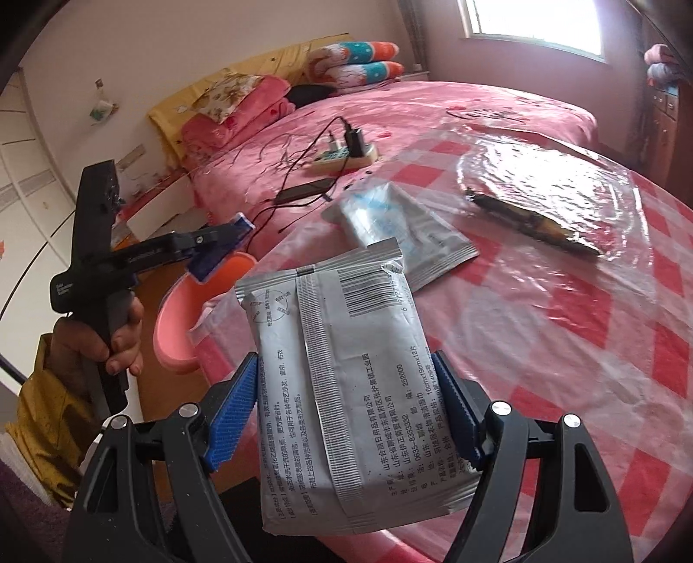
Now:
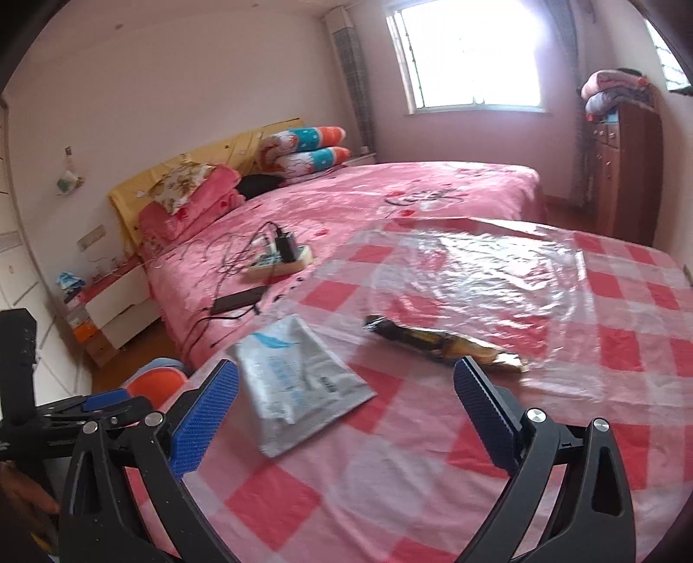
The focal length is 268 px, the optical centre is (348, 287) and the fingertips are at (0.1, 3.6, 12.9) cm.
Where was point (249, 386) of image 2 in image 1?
[358, 239]
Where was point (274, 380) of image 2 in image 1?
[382, 235]
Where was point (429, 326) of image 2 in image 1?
[516, 208]
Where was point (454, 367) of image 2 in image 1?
[542, 242]
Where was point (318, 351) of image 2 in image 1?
[421, 212]
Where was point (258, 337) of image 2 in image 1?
[359, 198]
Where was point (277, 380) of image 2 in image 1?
[386, 235]
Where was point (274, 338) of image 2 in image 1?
[376, 200]
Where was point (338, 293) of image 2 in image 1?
[425, 174]
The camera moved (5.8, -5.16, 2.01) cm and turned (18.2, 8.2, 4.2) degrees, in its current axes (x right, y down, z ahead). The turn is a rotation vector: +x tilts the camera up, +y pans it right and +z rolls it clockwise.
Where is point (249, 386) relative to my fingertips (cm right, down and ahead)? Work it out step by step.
Match in image 1: (358, 239)
Lens distortion: too large to triangulate
Depth by eye ≈ 19.7 cm
Right of the camera ≈ -8.1 cm
Down from the camera ≈ 8.2 cm
Offset = (right, down, depth) - fingertips = (-8.1, 8.2, 19.7) - (0.1, 3.6, 12.9) = (-8.2, 4.6, 6.8) cm
Would closing now pinch that exact spot? no
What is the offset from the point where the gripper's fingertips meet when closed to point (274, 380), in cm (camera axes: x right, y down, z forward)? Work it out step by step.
Match in image 1: (382, 235)
Lens distortion: too large to triangulate
Depth by eye ≈ 20.9 cm
Right of the camera ≈ -6.3 cm
Down from the camera ≈ 7.9 cm
Offset = (right, down, depth) - fingertips = (-6.3, 7.9, 20.9) - (0.1, 3.6, 12.9) = (-6.4, 4.3, 8.0) cm
Would closing now pinch that exact spot? no
